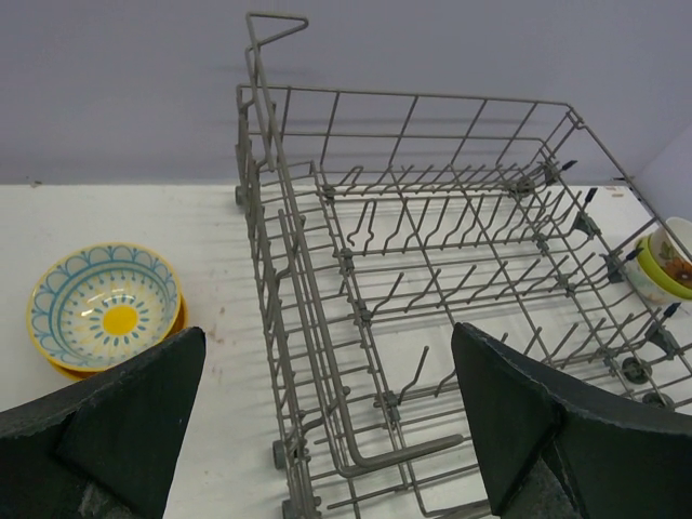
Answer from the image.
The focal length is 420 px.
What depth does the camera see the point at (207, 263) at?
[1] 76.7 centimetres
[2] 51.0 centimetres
2
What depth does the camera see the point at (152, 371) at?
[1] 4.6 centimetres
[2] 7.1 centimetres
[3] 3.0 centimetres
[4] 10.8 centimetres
4
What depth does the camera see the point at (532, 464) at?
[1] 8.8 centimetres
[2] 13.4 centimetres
1
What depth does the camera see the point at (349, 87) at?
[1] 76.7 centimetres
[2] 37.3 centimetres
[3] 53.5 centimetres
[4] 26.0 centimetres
3
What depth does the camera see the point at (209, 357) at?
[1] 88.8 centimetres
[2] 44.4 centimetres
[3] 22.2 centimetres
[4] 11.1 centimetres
2
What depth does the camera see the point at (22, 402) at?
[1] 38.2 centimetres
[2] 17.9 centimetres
1
